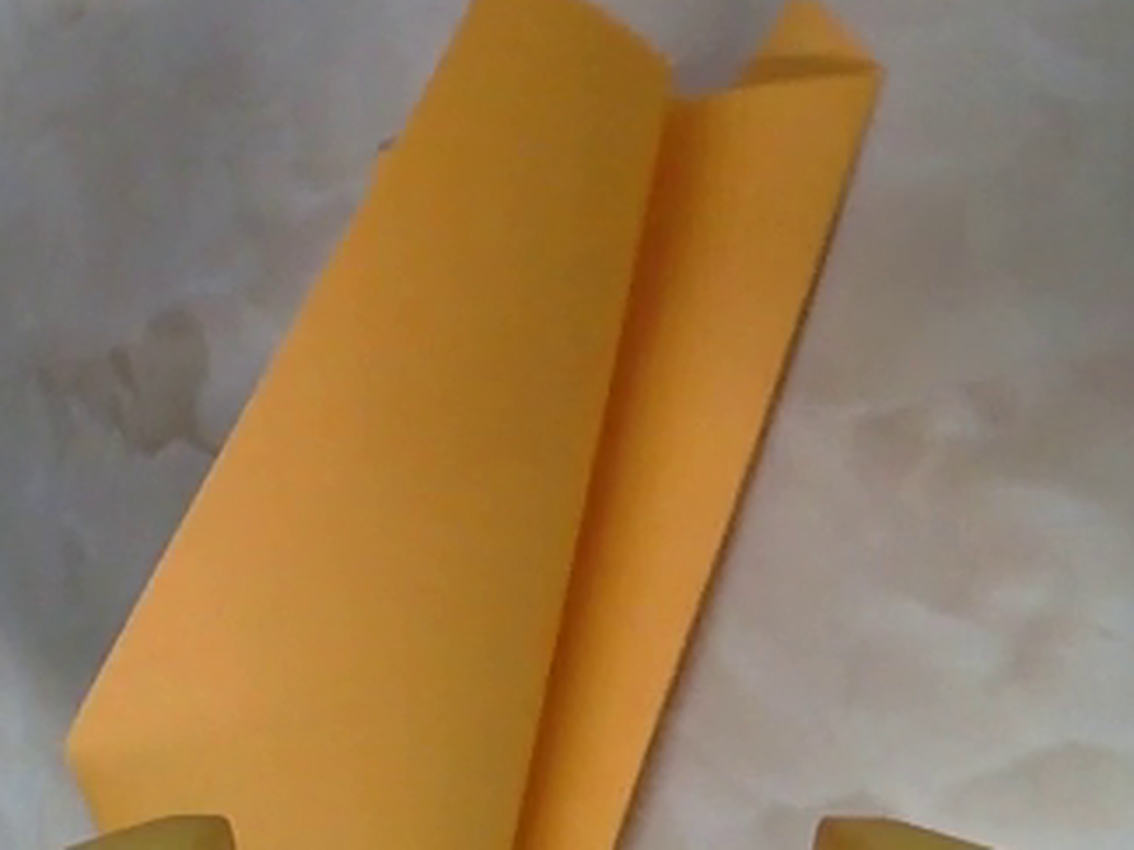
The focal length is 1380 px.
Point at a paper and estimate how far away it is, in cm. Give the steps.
Location: (397, 652)
Opposite edges: (214, 468), (688, 629)
Span in the image = sqrt((688 - 214)^2 + (629 - 468)^2) = 501 px
True span: about 5.6 cm
Depth = focal length * true span / span in the image = 1380 * 5.6 / 501 = 15.4 cm
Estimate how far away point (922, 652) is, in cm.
13.4
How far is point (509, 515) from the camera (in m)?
0.14
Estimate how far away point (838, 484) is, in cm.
14.0
